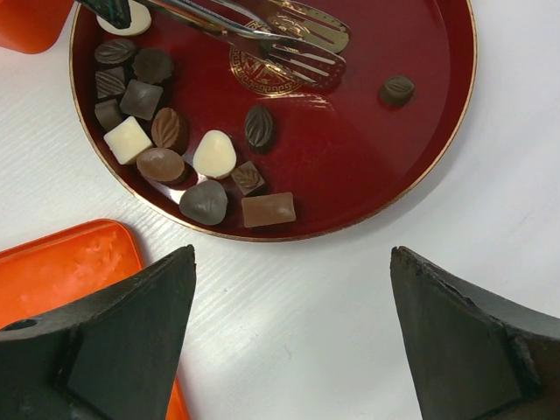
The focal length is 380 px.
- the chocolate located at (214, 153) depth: 273 mm
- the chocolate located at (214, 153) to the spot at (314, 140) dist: 75 mm
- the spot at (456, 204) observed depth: 277 mm
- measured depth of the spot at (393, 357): 262 mm
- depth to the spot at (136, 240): 288 mm
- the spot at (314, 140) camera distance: 287 mm
